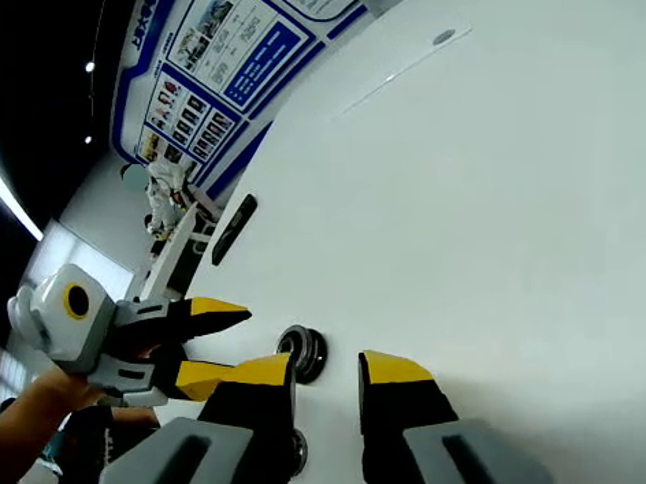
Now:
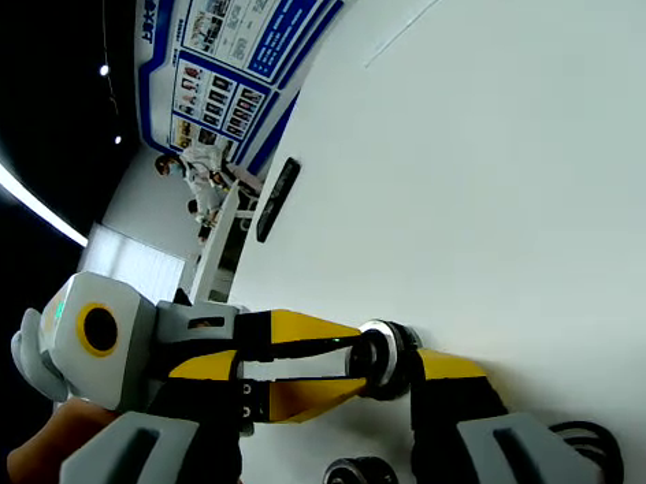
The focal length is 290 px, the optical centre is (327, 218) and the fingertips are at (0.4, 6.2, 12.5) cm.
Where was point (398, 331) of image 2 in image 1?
[315, 332]
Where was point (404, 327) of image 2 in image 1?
[319, 331]
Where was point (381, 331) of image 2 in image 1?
[303, 330]
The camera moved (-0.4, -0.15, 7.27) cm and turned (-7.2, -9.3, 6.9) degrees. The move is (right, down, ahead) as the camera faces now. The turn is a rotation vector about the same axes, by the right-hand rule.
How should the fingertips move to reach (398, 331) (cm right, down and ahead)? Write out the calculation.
In image 1: (315, 332)
Lens distortion: small
With the camera's turn undone = (315, 332) rotated by (7.2, 9.3, -6.9) degrees = (373, 290)
Disparity in y = 290 - 331 = -41 px
Pixels from centre = 290 - 218 = 72 px
Depth = (focal length * move down - pixels from centre * move ahead) / disparity = (290 * (-0.15) - 72 * 7.27) / (-41) = (-43.5 - 523.44) / (-41) = -566.94 / (-41) = 13.8 cm
Right of the camera: about 3.7 cm
Down from the camera: about 5.8 cm
Offset = (right, down, depth) - fingertips = (3.7, 5.8, 13.8) - (0.4, 6.2, 12.5) = (3.3, -0.4, 1.3) cm
Would the fingertips close on that exact spot? maybe
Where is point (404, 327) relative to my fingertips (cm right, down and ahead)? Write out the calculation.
In image 1: (319, 331)
Lens distortion: small
With the camera's turn undone = (319, 331) rotated by (7.2, 9.3, -6.9) degrees = (377, 289)
Disparity in y = 289 - 327 = -38 px
Pixels from centre = 289 - 218 = 71 px
Depth = (focal length * move down - pixels from centre * move ahead) / disparity = (290 * (-0.15) - 71 * 7.27) / (-38) = (-43.5 - 516.17) / (-38) = -559.67 / (-38) = 14.7 cm
Right of the camera: about 4.2 cm
Down from the camera: about 6.0 cm
Offset = (right, down, depth) - fingertips = (4.2, 6.0, 14.7) - (0.4, 6.2, 12.5) = (3.8, -0.2, 2.2) cm
Would the fingertips close on that exact spot? no
